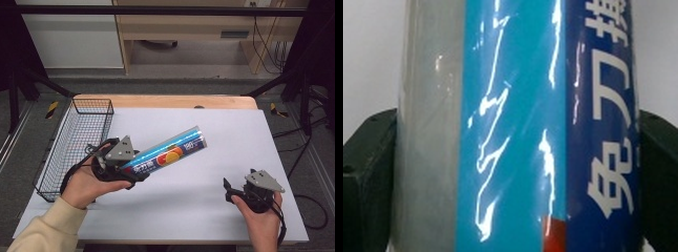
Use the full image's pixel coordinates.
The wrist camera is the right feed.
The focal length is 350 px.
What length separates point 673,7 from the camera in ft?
1.05

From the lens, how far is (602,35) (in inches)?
2.76

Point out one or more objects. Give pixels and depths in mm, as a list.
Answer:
- roll (520, 111): 63 mm

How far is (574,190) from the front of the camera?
63 millimetres

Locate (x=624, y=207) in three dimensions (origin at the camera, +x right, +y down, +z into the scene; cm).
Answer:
(2.1, 1.5, 6.9)

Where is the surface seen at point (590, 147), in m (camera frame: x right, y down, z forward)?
(0.014, 0.004, 0.065)

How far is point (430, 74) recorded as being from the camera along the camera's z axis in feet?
0.22

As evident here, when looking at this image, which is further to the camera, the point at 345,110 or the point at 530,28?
the point at 345,110

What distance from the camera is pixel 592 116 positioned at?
6.6cm

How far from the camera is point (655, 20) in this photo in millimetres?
314

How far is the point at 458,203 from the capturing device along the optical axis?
6.2 cm

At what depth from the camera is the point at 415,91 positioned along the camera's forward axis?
69mm

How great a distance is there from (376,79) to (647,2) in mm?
253

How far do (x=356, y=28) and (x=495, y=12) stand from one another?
1.056ft

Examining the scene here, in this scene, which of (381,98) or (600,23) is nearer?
(600,23)

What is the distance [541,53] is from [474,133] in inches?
0.75
